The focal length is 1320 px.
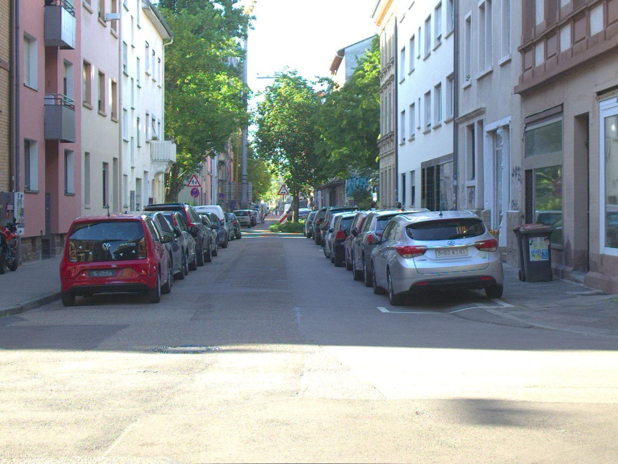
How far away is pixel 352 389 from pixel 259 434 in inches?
89.9

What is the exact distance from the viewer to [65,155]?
38.9m

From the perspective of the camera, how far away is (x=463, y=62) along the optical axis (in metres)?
41.8

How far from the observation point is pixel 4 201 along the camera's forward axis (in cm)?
3036

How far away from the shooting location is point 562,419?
9.46 metres

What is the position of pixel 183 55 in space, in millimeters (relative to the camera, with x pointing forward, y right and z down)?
(77935, -7399, -10306)

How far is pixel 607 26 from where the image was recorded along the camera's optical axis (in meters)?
22.9

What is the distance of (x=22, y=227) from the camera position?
97.8ft

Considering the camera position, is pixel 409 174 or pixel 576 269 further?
pixel 409 174

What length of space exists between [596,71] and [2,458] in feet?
58.0

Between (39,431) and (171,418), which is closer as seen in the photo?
(39,431)

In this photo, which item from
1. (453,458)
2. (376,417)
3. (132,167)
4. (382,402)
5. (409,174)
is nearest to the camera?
(453,458)

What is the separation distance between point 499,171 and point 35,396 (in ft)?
82.8

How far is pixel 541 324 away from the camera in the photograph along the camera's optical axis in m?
18.0

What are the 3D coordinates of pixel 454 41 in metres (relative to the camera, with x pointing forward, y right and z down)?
(44.12, 4.82, -6.28)

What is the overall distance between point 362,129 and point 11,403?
67487 millimetres

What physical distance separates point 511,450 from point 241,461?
68.1 inches

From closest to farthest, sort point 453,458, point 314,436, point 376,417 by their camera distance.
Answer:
point 453,458
point 314,436
point 376,417

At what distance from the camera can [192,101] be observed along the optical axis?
79.6 metres

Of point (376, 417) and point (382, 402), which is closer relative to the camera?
point (376, 417)

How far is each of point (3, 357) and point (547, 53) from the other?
17452 millimetres

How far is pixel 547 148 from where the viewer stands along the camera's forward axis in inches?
1116

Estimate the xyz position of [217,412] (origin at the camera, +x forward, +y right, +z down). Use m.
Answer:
(9.71, -0.67, 1.32)
